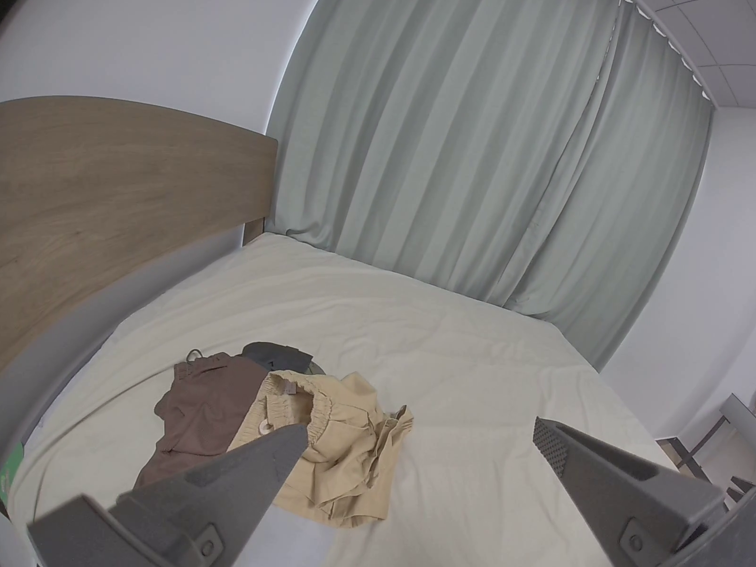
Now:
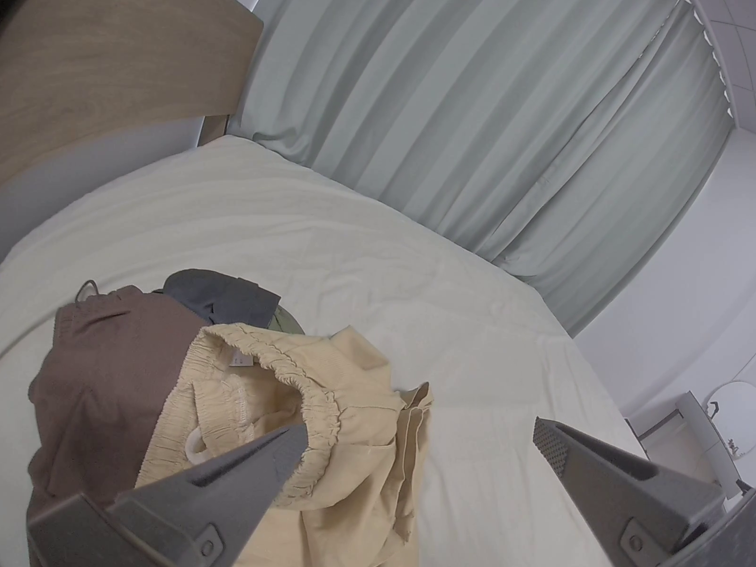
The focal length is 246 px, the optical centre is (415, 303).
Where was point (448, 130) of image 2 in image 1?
[440, 202]
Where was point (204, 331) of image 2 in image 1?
[270, 374]
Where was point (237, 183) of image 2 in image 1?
[279, 276]
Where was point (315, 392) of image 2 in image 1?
[320, 397]
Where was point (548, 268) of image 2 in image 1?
[560, 301]
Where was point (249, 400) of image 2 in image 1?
[292, 407]
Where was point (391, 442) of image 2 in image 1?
[363, 427]
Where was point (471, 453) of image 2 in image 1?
[446, 459]
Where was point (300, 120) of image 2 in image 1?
[321, 214]
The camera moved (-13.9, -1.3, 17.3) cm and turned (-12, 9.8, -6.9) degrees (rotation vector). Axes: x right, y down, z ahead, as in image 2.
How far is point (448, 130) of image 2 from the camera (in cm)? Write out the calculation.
Same point in image 1: (440, 202)
Lens distortion: too large to triangulate
Depth ≈ 93.7 cm
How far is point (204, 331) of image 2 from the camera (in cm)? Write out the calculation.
Same point in image 1: (270, 374)
Lens distortion: too large to triangulate
Depth ≈ 17.2 cm
